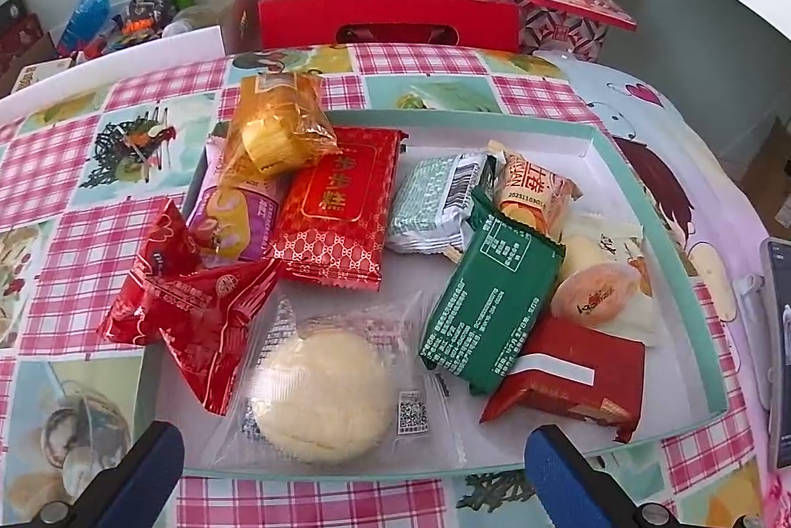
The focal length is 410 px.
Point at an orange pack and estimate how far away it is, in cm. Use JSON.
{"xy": [276, 126], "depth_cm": 19.4}
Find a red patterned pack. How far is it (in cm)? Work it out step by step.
Pixel: (340, 207)
Opposite edges: (288, 194), (388, 212)
Span in the image = sqrt((388 - 288)**2 + (212 - 194)**2) = 102 px
True span ~ 5.6 cm
Depth = focal length * true span / span in the image = 410 * 5.6 / 102 = 22.5 cm
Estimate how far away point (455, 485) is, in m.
0.17
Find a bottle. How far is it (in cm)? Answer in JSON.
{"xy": [85, 14], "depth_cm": 44.5}
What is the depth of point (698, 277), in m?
0.22
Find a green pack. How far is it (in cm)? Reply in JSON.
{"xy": [491, 301], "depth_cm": 16.8}
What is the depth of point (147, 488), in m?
0.08
